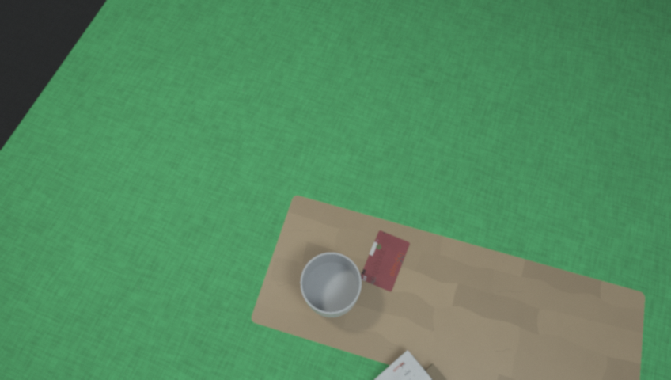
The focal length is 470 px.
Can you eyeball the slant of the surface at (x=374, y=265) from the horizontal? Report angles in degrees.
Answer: 0
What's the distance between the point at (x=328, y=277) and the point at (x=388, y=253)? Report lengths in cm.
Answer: 10
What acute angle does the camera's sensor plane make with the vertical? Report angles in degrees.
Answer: 69
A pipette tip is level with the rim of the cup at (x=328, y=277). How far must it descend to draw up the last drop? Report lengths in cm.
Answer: 6
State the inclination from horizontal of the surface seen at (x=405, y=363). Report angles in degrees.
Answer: 10
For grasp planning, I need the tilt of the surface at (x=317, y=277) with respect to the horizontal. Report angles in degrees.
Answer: 0
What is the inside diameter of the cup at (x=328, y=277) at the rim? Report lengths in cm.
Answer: 8
